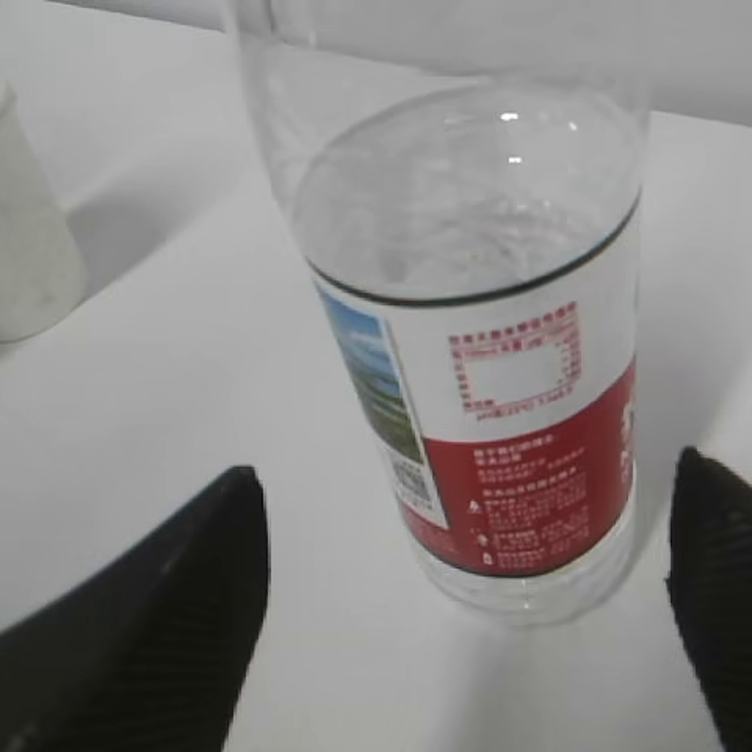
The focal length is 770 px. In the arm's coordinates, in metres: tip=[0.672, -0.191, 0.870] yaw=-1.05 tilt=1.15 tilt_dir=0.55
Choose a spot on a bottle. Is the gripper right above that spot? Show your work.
Bottle: pixel (472, 347)
Going straight down, the gripper lands at: (493, 709)
Gap right in the picture ≈ 0.002 m
Gap up in the picture ≈ 0.024 m
Picture right, in the arm's axes = (cos(yaw), sin(yaw)) = (cos(-1.05), sin(-1.05)) = (0.498, -0.867)
Picture up, in the arm's axes = (-sin(yaw), cos(yaw)) = (0.867, 0.498)
Move = gap right · picture right + gap up · picture up = 0.002 · (0.498, -0.867) + 0.024 · (0.867, 0.498) = (0.022, 0.010) m
New position = tip + move = (0.672, -0.191) + (0.022, 0.010) = (0.694, -0.181) m
Distance to move = √(0.022² + 0.010²) = 0.024 m
Lined up (within 0.02 m)? 0.024 ≥ 0.02, so no
